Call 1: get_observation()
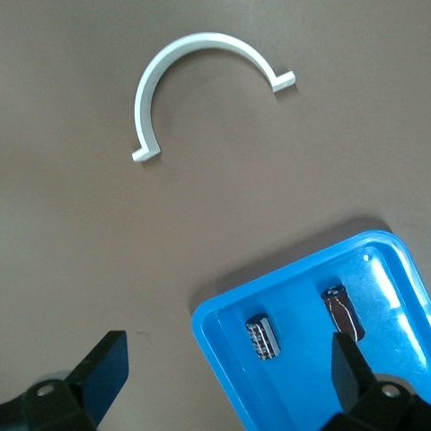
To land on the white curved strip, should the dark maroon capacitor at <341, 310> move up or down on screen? up
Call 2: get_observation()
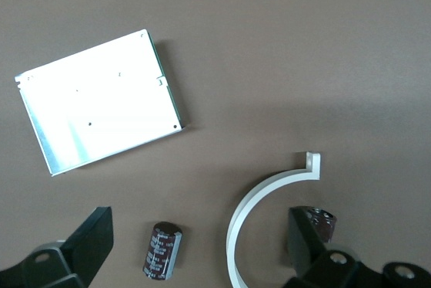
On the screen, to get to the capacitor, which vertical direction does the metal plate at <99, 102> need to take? down
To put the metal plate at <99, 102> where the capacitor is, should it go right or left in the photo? right
